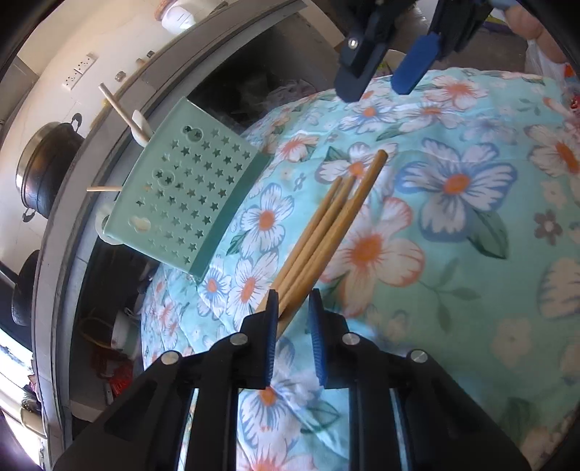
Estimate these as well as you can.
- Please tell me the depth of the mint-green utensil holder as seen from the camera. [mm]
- 231 mm
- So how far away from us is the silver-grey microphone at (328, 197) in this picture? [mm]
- not visible
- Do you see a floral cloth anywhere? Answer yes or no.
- yes
